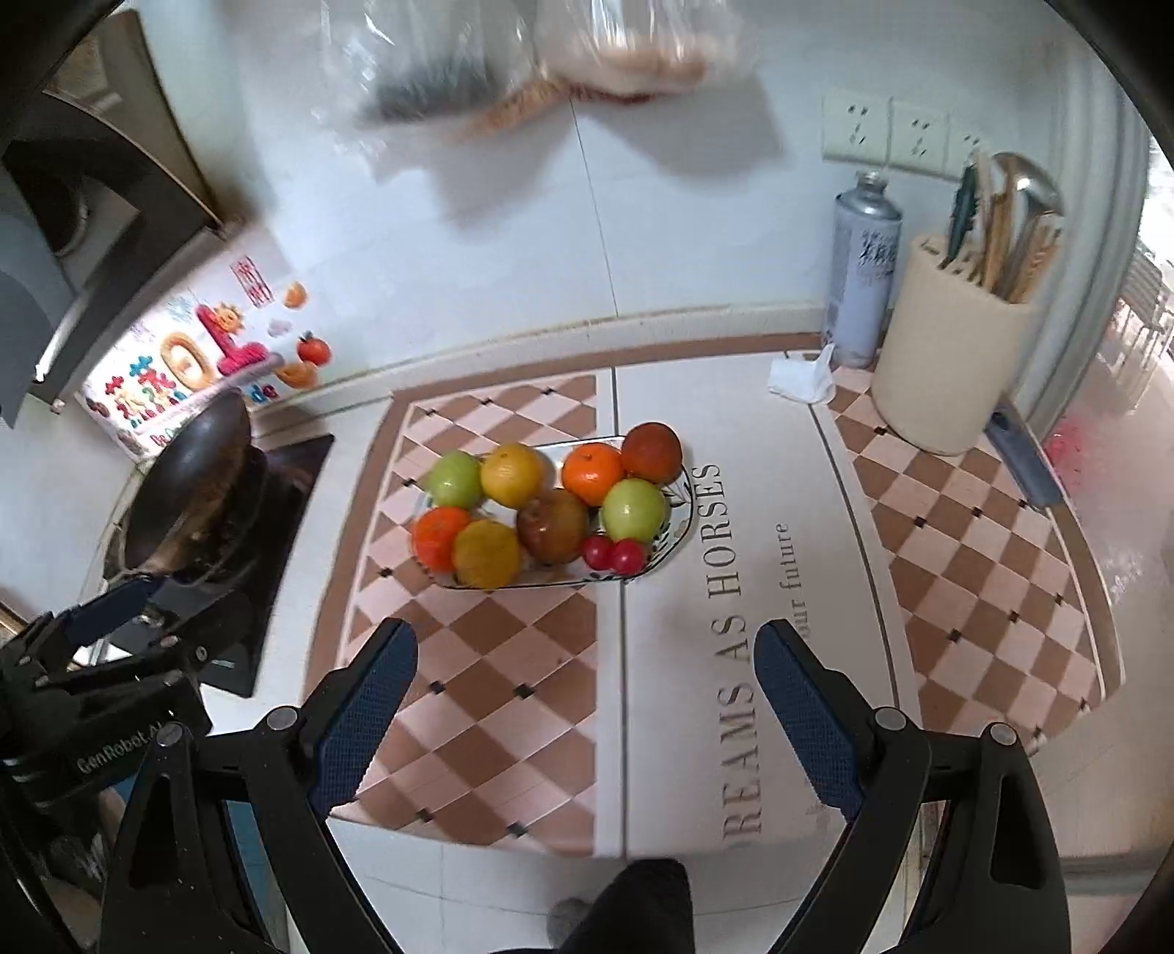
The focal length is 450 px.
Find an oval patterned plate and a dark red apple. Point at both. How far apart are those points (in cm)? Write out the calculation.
Oval patterned plate: at (678, 531), depth ≈ 37.8 cm
Dark red apple: at (552, 525), depth ≈ 36.6 cm
Gap across the image ≈ 10.5 cm
Depth gap = 37.8 - 36.6 = 1.2 cm
Straight-line distance = √(gap across the image² + depth gap²) = √(10.5² + 1.2²) = 10.6 cm
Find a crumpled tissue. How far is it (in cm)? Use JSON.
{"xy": [803, 378], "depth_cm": 46.8}
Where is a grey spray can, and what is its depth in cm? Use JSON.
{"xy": [866, 267], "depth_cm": 36.9}
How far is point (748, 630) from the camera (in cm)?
34.0
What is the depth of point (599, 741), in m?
0.313
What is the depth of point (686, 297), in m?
0.518
